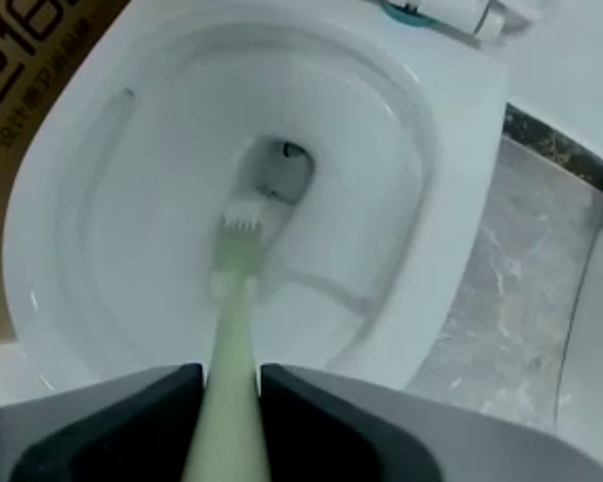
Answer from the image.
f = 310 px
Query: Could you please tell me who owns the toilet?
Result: I'm sorry, but I can't tell who owns it from a photo.
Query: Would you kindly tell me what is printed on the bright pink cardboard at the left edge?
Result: The cardboard is actually brown, with dark printing.
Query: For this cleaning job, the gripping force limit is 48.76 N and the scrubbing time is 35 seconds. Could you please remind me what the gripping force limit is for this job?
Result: The gripping force limit is 48.76 N.
Query: Which of the two, pixel (57, 334) or the white toilet bowl at (99, 230), is further from the camera?
Result: The white toilet bowl at (99, 230).
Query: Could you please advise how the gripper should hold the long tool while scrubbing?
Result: Please keep a firm grip on its handle and scrub gently so that it doesn't slip or scratch the surface.
Query: Tell me the distance between pixel (466, 364) and pixel (23, 332). Give it in cm. No need to be exact.
Result: About 67 cm.
